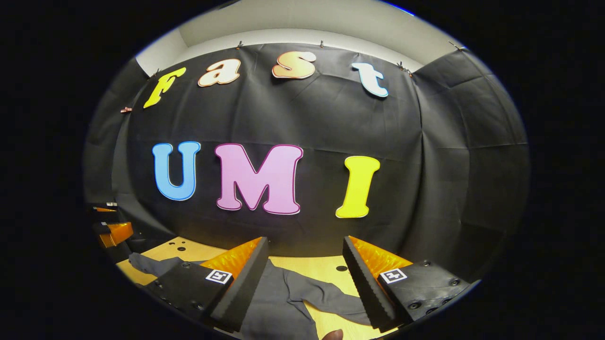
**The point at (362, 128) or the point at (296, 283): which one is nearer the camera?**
the point at (296, 283)

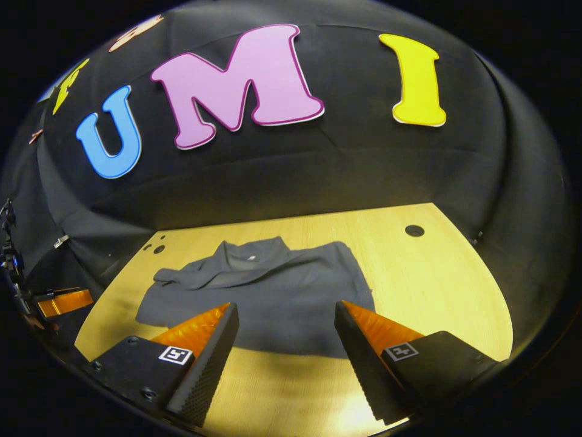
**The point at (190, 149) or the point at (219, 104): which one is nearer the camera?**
the point at (219, 104)

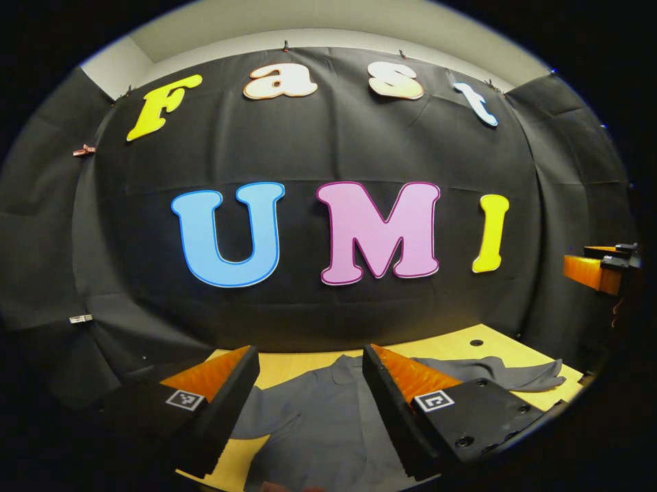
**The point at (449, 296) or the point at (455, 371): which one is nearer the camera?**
the point at (455, 371)

